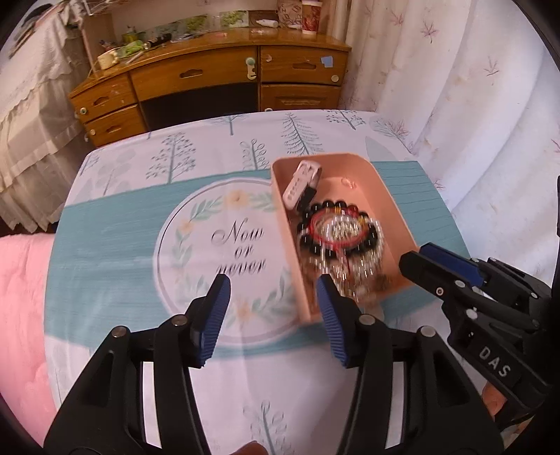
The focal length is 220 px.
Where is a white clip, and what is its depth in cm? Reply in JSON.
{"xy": [308, 173], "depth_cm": 21.8}
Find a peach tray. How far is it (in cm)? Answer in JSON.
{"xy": [370, 193], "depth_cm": 25.9}
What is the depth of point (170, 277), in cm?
21.1
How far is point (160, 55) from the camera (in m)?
0.512
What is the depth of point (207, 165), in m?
0.298
